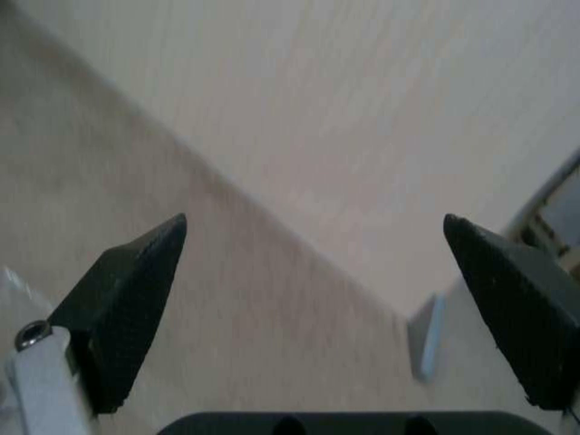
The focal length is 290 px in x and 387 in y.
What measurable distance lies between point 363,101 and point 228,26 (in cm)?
27.8

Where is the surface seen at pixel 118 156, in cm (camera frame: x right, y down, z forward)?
(-32.8, -8.9, 55.9)

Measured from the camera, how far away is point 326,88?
1.838 feet

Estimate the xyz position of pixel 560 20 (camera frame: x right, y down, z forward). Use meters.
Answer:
(0.402, -0.221, 0.437)

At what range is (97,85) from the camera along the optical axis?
638 millimetres

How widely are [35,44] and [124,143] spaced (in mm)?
253

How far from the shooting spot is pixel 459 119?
52.5 cm

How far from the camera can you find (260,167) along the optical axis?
0.67 metres

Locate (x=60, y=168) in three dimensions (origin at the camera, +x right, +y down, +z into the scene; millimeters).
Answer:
(-376, -61, 478)

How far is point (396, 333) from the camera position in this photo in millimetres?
713

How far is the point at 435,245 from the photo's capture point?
636mm

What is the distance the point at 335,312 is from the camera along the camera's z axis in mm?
639

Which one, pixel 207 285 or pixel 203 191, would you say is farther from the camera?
pixel 203 191

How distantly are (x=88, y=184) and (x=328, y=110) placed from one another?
0.44 metres

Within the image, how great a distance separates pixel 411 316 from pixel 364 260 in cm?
17.1

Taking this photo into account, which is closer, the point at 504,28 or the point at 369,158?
the point at 504,28

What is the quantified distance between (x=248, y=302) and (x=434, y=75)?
44.2 cm

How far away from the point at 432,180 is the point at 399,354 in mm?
307

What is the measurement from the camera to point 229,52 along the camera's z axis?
22.71 inches

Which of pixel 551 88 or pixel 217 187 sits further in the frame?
pixel 217 187

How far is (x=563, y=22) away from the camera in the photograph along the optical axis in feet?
1.43
